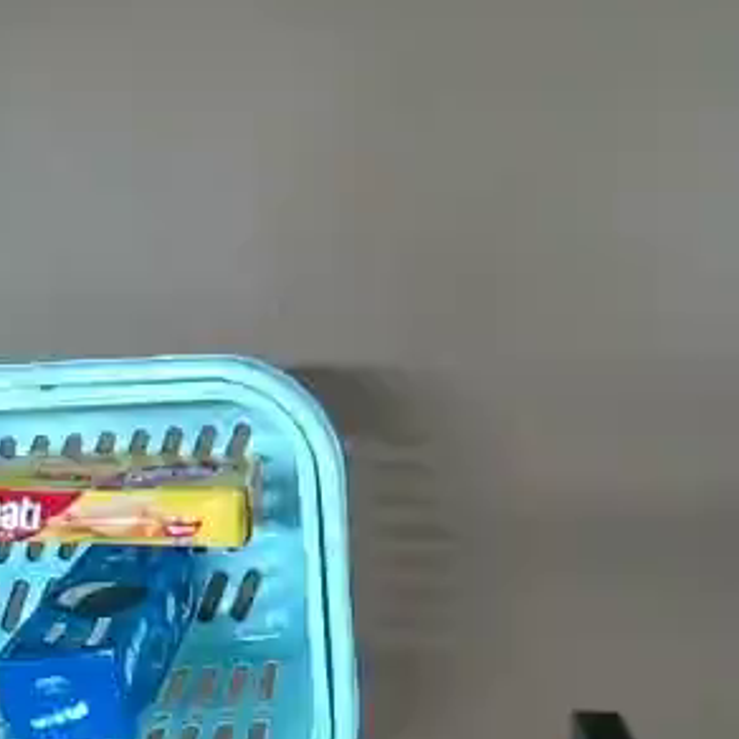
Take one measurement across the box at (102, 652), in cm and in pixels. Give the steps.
Real size ≈ 7.6 cm
Edges: (31, 617), (162, 683)
Size in the image = √((162 - 31)² + (683 - 617)²) = 147 px
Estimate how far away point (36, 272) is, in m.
0.62
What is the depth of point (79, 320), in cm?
62.5
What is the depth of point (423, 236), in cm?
61.2
